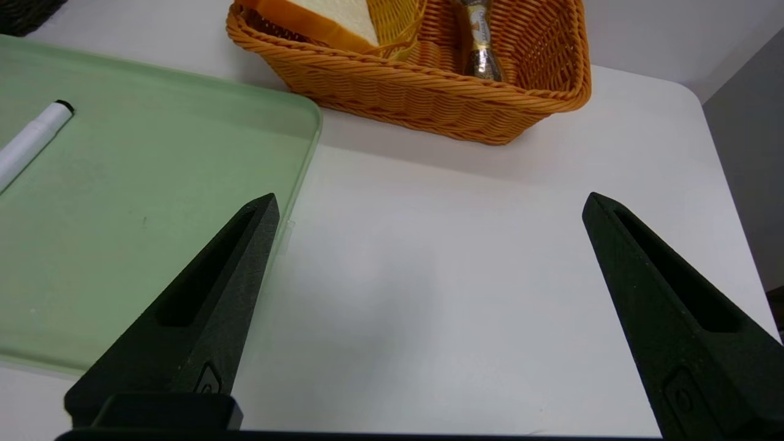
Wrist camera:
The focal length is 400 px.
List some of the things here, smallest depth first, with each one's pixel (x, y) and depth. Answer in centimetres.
1. white marker: [27, 144]; 31.3 cm
2. green tray: [151, 162]; 33.1 cm
3. brown packaged snack: [480, 61]; 37.2 cm
4. brown wicker basket: [541, 46]; 40.8 cm

